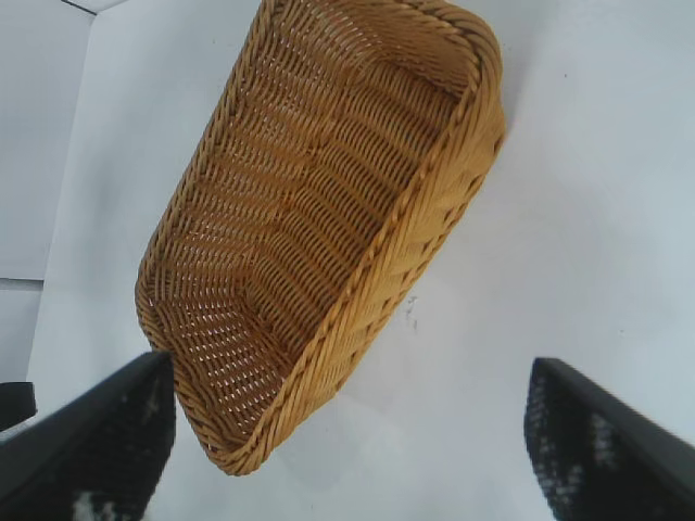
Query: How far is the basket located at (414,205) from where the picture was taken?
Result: ~269 millimetres
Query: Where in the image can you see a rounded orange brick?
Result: not in the image
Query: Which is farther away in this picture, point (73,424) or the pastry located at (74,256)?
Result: no pastry in this image
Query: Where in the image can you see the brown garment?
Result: not in this picture
